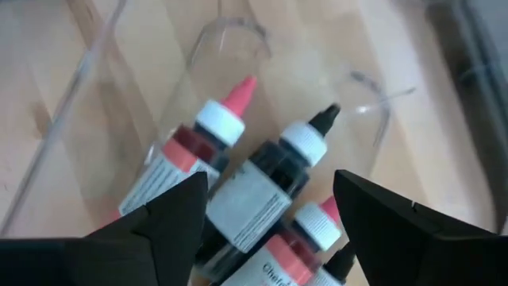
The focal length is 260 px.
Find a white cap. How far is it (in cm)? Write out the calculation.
Pixel: (221, 122)
Edges: (202, 108), (240, 137)
Size in pixels = sqrt((240 - 202)**2 + (137 - 108)**2) = 48 px
Physical size ~ 2.6 cm
Depth = focal length * physical size / size in pixels = 260 * 2.6 / 48 = 14.1 cm
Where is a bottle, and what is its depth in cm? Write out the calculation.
Pixel: (193, 150)
Edges: (173, 135), (222, 172)
Size in pixels = sqrt((222 - 173)**2 + (172 - 135)**2) = 61 px
Physical size ~ 3.2 cm
Depth = focal length * physical size / size in pixels = 260 * 3.2 / 61 = 13.6 cm
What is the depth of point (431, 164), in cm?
19.2
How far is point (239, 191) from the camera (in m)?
0.14
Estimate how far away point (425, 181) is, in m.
0.19
